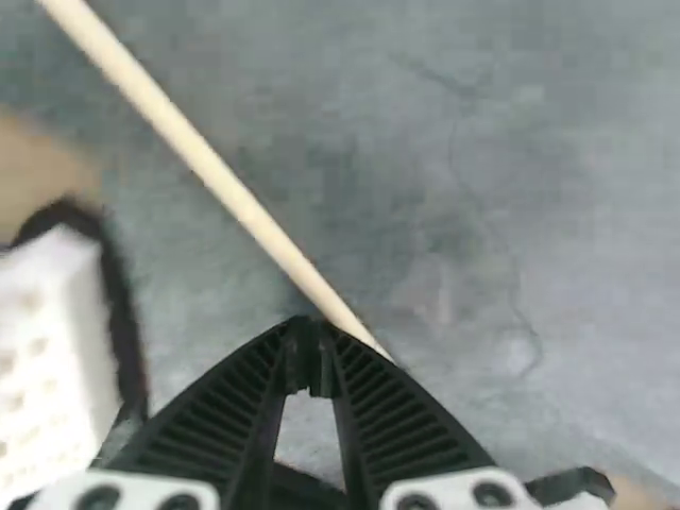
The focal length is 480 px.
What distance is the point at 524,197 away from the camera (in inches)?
4.22

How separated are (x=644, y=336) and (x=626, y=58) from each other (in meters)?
0.075

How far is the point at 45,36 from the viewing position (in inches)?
3.44

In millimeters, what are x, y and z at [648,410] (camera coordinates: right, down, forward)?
(90, 47, 144)

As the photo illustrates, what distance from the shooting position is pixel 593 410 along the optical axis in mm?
143

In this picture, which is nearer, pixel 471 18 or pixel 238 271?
pixel 471 18

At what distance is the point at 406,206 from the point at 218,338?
5.9 cm

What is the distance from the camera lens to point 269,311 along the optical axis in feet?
0.393

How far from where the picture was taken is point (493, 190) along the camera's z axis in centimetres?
10.6

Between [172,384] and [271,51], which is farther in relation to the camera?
[172,384]

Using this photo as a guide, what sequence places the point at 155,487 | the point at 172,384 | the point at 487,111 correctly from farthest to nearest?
the point at 172,384, the point at 487,111, the point at 155,487

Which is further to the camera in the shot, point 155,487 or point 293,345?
point 293,345

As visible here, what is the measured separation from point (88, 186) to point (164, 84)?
0.029 meters

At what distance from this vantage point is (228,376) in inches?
4.04

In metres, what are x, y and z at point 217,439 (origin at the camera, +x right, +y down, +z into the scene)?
(-0.024, 0.034, 0.088)

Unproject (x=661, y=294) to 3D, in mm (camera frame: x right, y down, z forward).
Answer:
(80, 10, 124)

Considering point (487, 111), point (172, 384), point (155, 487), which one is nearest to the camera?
point (155, 487)

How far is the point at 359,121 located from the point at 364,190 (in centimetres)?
1.5

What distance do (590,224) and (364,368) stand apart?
2.44 inches

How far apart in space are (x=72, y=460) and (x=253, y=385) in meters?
0.053

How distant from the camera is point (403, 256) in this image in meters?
0.112

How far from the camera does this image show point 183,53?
0.089 metres

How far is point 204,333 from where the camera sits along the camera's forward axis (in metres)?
0.122
